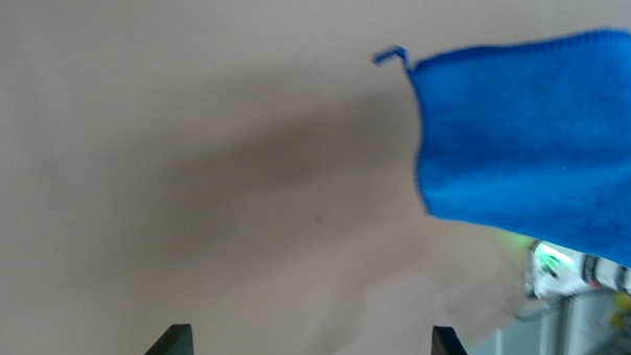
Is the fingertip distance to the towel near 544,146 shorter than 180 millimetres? No
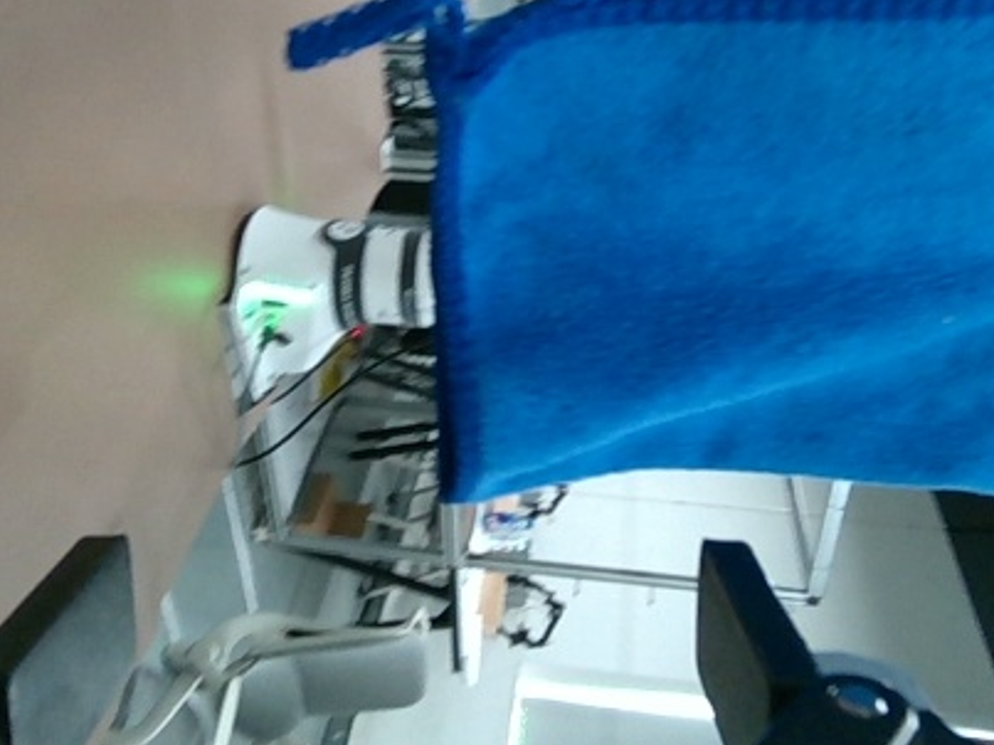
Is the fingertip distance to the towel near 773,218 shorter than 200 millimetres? Yes
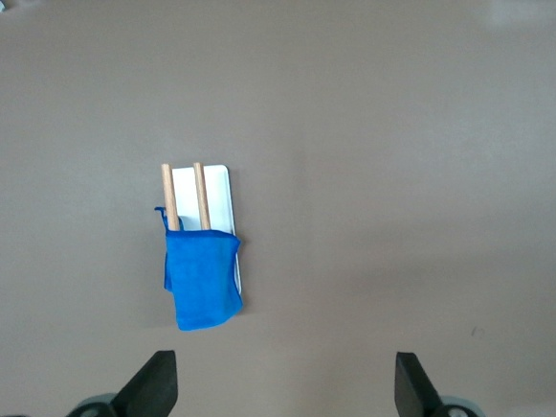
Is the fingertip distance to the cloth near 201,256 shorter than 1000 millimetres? Yes
